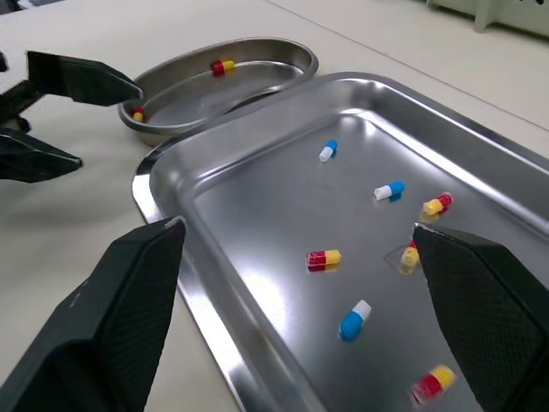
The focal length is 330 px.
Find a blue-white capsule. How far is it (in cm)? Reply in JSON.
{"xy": [395, 188], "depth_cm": 21.0}
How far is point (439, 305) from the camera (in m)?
0.088
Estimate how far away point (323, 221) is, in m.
0.208
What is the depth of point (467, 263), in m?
0.074
